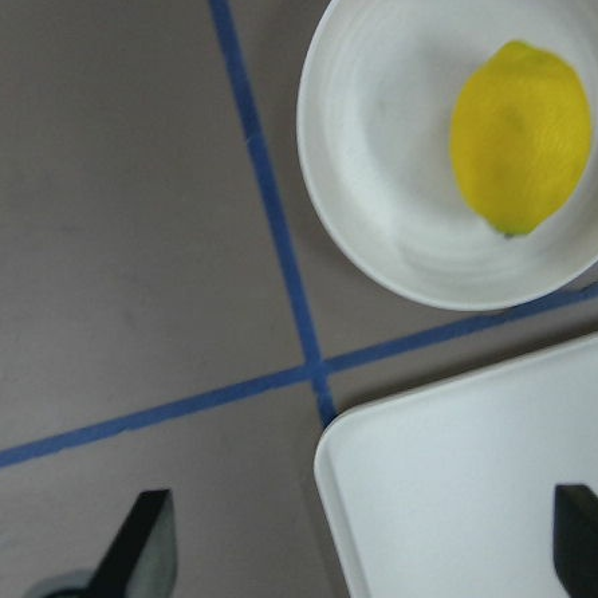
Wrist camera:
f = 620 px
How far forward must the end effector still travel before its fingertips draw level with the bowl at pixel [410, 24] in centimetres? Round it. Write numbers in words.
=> Eighteen centimetres.
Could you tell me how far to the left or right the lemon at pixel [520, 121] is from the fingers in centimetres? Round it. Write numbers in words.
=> Right by eight centimetres.
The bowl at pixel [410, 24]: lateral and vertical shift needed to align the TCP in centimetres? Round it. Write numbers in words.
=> Right by four centimetres, up by seventeen centimetres.
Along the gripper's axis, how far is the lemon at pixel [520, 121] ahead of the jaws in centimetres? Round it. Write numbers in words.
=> Fourteen centimetres.
